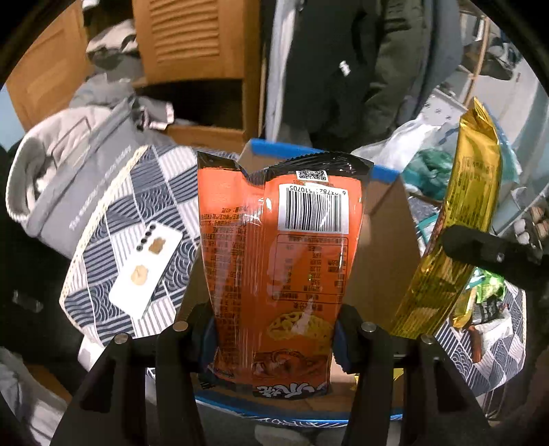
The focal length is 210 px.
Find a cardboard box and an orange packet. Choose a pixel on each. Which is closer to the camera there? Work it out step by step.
Cardboard box: at (386, 262), depth: about 26.0 cm
Orange packet: at (281, 230), depth: about 9.0 cm
Comparison: 9.0 < 26.0
Closer to the camera: orange packet
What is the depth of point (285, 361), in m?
0.087
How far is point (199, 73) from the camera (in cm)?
48.2
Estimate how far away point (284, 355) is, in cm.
8.7
